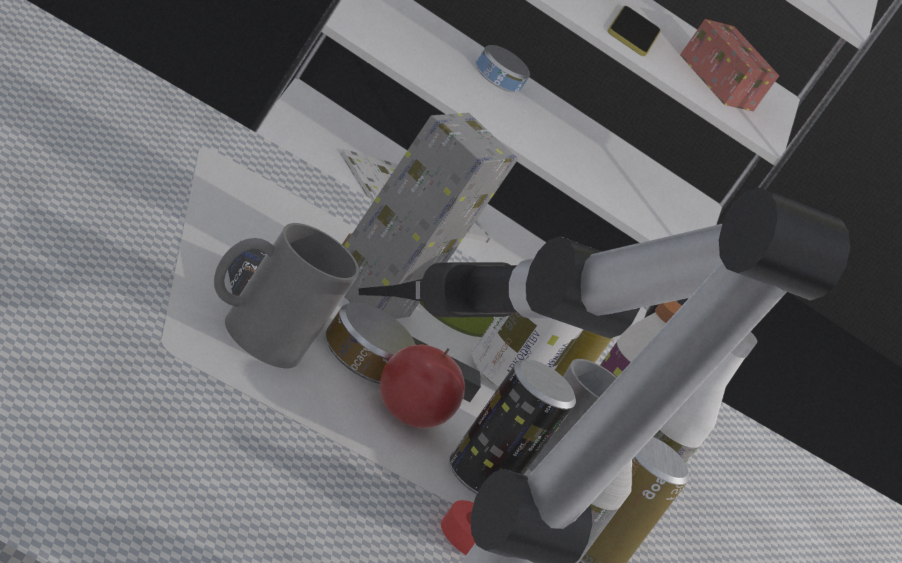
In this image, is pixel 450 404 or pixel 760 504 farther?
pixel 760 504

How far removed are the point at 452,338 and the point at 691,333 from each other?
727 millimetres

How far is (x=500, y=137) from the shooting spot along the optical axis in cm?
496.7

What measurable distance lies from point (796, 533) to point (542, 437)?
0.449m

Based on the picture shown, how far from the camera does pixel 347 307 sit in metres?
3.042

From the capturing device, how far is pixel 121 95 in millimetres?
3229

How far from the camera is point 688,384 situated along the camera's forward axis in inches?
99.29

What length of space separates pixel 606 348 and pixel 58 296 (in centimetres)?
75.3

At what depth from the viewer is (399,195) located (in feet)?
10.159

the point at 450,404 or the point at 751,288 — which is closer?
the point at 751,288

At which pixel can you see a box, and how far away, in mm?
[426, 207], 3082 mm

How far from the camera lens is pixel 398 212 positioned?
3099mm

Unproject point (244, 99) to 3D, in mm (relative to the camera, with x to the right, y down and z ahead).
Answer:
(-368, -324, 5743)

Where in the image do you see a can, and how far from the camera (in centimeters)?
(366, 339), 301.0 centimeters

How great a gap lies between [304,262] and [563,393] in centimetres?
26.6

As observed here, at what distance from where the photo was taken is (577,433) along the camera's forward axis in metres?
2.577

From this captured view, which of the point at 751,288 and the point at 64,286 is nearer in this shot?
the point at 751,288

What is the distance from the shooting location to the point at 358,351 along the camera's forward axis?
9.877 feet

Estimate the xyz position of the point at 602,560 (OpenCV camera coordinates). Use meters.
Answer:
(0.138, 0.256, 2.959)
